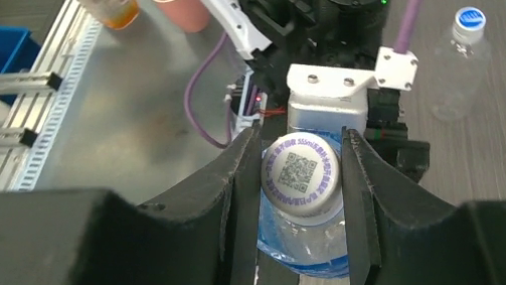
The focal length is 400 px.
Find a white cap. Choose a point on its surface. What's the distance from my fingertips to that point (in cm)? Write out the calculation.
Where the fingertips would meet: at (303, 135), depth ≈ 14.9 cm
White cap: at (300, 169), depth ≈ 14.1 cm
Forward = object depth − fingertip depth = 14.1 − 14.9 = -0.8 cm
Right of the fingertips ≈ -0.1 cm
Down from the fingertips ≈ 1.1 cm
Distance = √(forward² + right² + down²) = √((-0.8)² + (-0.1)² + 1.1²) = 1.4 cm
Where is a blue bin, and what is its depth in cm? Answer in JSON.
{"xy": [13, 52], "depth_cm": 133.4}
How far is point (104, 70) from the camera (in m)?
0.755
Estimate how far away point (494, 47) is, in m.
0.631
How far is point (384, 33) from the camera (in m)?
0.684
